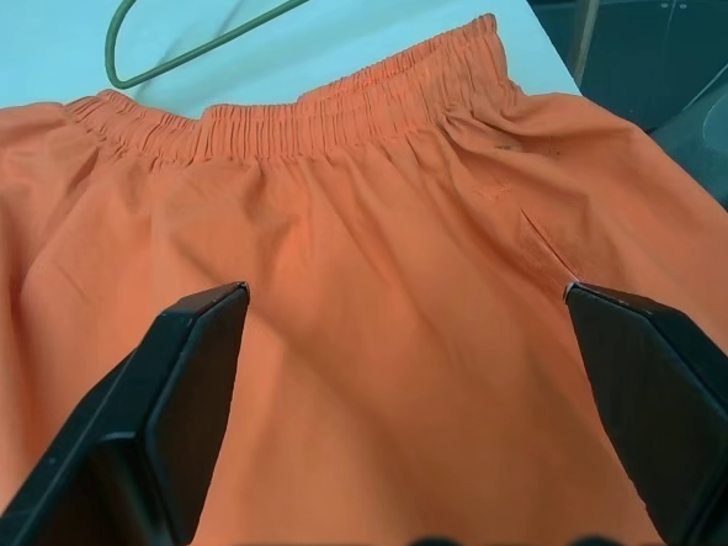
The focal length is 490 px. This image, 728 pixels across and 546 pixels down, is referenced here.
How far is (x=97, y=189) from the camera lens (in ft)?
0.735

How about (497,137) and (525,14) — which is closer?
(497,137)

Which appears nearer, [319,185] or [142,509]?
[142,509]

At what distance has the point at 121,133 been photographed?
9.58 inches

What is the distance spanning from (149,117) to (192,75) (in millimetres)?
61

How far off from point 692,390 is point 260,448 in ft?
0.394

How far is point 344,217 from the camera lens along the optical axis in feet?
0.628

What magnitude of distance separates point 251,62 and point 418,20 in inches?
3.90

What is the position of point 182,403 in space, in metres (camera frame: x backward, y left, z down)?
(-0.069, 0.026, 0.019)

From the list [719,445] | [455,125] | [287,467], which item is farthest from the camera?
[455,125]

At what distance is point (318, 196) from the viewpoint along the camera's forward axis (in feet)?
0.644

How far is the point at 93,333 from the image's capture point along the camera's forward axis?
0.191m

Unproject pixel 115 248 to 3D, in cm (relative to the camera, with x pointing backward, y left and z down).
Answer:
(-20.6, 10.6, -1.1)

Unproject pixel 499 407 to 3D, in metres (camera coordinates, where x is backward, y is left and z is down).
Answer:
(-0.149, -0.041, 0.041)

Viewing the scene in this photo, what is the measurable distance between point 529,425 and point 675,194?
89 mm

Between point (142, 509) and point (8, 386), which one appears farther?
point (8, 386)

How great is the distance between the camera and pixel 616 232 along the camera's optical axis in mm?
157

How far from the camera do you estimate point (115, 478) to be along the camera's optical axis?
0.061 meters

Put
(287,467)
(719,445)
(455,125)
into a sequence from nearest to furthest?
(719,445)
(287,467)
(455,125)

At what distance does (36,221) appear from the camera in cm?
22.4

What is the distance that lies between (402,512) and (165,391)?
0.311 feet

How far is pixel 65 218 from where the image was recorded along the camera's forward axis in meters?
0.221
